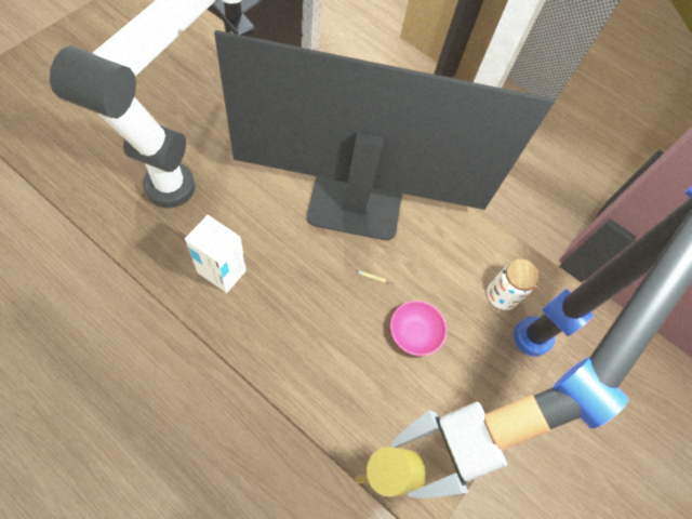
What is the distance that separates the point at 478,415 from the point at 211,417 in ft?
4.62

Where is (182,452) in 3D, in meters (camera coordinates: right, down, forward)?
(-0.578, 0.681, 1.914)

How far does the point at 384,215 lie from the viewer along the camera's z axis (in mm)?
1330

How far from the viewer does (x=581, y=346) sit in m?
2.23

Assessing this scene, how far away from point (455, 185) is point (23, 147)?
3.420 feet

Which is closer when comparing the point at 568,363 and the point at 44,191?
the point at 44,191

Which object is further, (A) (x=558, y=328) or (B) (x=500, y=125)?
(A) (x=558, y=328)

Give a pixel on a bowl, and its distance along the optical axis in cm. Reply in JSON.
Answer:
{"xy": [418, 328], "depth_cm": 122.1}

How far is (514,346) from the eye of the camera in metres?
1.23

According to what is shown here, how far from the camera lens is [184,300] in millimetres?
1200

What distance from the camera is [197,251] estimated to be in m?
1.09

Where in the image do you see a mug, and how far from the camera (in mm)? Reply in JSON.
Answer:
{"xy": [395, 471], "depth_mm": 784}

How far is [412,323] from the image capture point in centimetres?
122.4

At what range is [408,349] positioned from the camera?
3.884ft

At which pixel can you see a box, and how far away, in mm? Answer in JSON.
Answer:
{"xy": [216, 253], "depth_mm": 1071}

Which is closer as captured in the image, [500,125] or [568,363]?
[500,125]

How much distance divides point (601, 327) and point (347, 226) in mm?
1490

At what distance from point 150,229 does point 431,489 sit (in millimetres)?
852

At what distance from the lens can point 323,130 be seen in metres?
1.11

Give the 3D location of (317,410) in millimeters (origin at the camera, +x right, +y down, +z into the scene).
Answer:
(-59, 313, 1127)

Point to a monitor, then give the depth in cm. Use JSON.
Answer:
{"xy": [370, 130], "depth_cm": 108.2}
